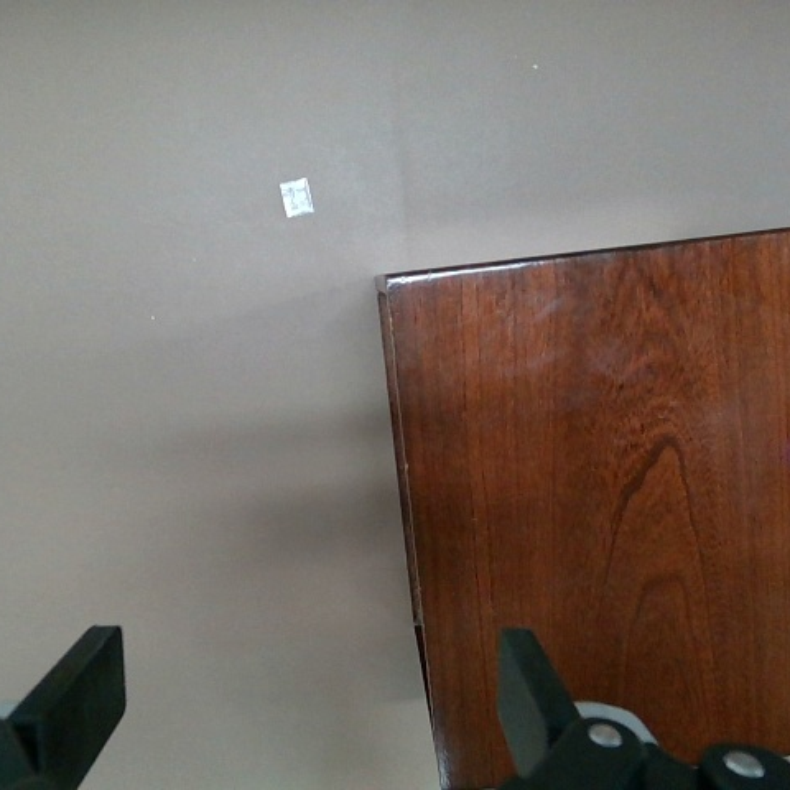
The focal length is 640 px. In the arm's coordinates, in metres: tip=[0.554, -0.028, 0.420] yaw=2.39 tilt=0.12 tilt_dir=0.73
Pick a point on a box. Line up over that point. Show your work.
Box: pixel (621, 476)
Spot straight below the gripper: (346, 373)
Error right in the image ≈ 0.168 m
Error up in the image ≈ -0.030 m
Image right, in the arm's axes = (cos(yaw), sin(yaw)) = (cos(2.39), sin(2.39)) = (-0.731, 0.683)
Image up, in the arm's axes = (-sin(yaw), cos(yaw)) = (-0.683, -0.731)
Move = error right · image right + error up · image up = 0.168 · (-0.731, 0.683) + (-0.030) · (-0.683, -0.731) = (-0.102, 0.137) m
Goal = tip + move = (0.554, -0.028) + (-0.102, 0.137) = (0.452, 0.109) m
Distance to move = √((-0.102)² + 0.137²) = 0.171 m
Lined up already (within 0.02 m)? 0.171 ≥ 0.02, so no
